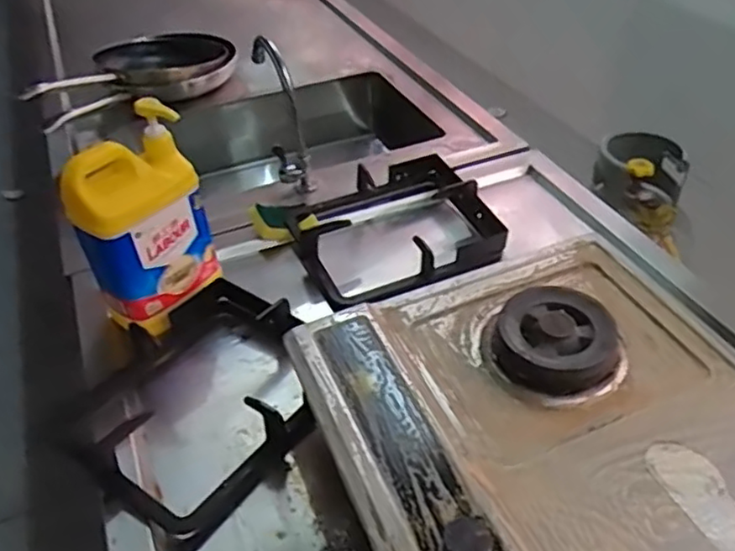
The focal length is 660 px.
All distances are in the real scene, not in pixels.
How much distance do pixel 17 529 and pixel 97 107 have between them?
1026 millimetres

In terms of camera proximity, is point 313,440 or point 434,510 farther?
point 313,440

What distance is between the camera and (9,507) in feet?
5.384

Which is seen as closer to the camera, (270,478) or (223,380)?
(270,478)

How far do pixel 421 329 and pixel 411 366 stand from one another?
6.2 cm

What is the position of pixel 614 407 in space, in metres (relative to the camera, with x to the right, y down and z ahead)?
(0.245, 0.131, 0.642)

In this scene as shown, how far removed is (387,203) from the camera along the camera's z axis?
107.6 centimetres

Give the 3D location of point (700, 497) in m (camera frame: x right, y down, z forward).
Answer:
(0.291, 0.194, 0.562)

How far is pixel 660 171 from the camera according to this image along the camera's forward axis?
4.548 ft

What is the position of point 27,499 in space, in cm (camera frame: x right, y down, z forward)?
(-83.1, 54.7, 163.7)

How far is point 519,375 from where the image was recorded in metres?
0.673

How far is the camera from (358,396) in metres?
0.668

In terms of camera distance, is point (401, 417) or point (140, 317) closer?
point (401, 417)

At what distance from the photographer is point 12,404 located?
1.906 m

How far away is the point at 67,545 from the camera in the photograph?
1595mm

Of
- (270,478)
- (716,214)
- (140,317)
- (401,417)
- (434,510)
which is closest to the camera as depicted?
(434,510)

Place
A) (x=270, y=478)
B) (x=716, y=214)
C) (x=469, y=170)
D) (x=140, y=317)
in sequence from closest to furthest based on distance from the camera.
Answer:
(x=270, y=478) < (x=140, y=317) < (x=469, y=170) < (x=716, y=214)

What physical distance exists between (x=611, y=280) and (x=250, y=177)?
0.871 meters

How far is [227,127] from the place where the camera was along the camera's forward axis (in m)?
1.459

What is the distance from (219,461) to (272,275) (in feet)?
1.028

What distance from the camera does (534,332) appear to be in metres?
0.701

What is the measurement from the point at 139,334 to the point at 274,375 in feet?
0.568

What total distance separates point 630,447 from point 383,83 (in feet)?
3.389
